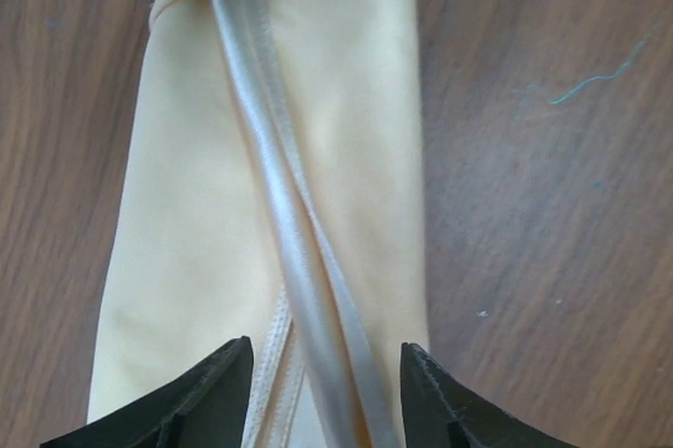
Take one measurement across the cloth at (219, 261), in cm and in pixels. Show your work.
True span ≈ 11.4 cm
Endpoints: (111, 258), (421, 268)
Span in pixels = sqrt((421 - 111)^2 + (268 - 258)^2) = 310 px
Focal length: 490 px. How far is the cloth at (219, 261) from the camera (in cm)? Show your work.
Distance = focal length * true span / span in pixels = 490 * 11.4 / 310 = 18.0 cm
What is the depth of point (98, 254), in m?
0.191
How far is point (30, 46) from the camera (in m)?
0.180
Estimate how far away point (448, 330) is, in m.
0.194
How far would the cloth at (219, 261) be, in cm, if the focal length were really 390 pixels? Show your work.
Distance = focal length * true span / span in pixels = 390 * 11.4 / 310 = 14.3 cm
